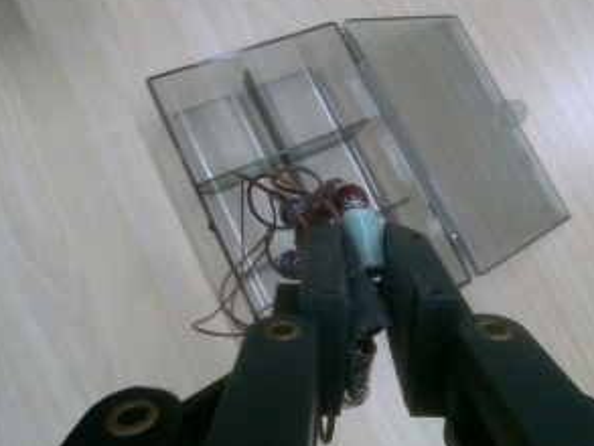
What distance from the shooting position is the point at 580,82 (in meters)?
0.352

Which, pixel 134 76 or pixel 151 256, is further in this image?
pixel 134 76

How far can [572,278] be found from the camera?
1.033ft

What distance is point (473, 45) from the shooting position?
1.123ft

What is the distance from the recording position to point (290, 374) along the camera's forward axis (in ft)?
0.201

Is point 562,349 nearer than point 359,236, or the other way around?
point 359,236

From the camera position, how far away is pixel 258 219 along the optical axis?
269mm

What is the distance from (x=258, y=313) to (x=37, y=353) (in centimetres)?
12.4

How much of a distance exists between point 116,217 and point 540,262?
0.964 ft

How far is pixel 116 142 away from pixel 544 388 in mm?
280

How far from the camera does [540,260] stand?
315mm

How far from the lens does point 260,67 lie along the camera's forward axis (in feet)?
1.021

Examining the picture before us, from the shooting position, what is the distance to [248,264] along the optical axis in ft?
0.913

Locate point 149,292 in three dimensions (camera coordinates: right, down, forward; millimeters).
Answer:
(-88, 42, 265)

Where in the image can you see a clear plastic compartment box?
(278,138)

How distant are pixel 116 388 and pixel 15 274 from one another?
0.285 ft

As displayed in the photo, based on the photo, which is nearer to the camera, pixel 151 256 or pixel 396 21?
pixel 151 256

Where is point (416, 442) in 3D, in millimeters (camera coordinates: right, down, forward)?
(76, 139, 271)
